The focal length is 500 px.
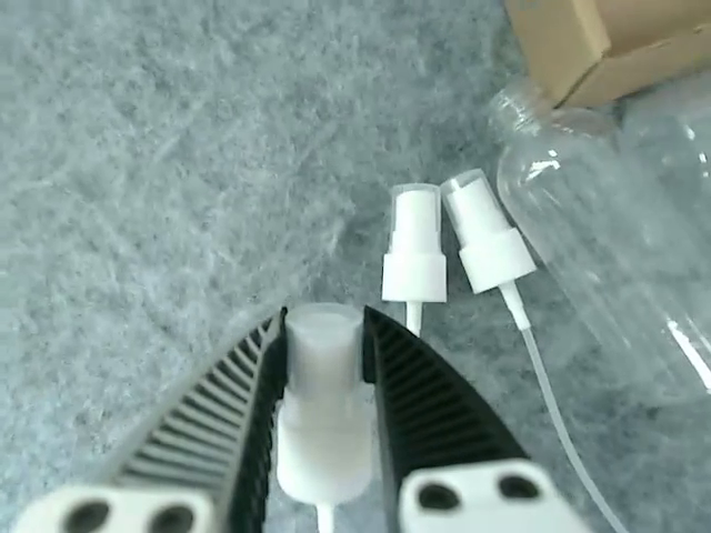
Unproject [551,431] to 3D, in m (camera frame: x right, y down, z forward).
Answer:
(0.067, 0.055, 0.173)

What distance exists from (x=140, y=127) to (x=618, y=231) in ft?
0.594

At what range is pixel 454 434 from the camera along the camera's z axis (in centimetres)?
9.0

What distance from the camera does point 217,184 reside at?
0.192 m

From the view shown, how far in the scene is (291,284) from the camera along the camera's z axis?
18.6 centimetres

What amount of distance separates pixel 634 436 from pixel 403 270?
0.317 ft

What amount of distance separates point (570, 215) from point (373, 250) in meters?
0.069

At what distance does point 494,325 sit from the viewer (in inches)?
6.95

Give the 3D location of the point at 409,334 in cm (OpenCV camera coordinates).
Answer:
(1.3, 1.5, 12.2)

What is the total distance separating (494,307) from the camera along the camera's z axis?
17.7 cm

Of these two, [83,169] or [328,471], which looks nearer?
[328,471]

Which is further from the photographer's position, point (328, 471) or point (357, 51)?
point (357, 51)

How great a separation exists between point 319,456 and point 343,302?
6.6 centimetres

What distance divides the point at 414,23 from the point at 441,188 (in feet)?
0.208

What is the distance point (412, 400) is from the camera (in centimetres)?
10.0

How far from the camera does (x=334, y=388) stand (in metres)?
0.125

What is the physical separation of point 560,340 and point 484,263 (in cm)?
4.0

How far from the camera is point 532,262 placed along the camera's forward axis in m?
0.163

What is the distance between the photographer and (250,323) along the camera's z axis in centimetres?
18.8

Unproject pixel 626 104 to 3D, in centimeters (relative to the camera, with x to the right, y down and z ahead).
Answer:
(9.2, -5.7, 17.1)
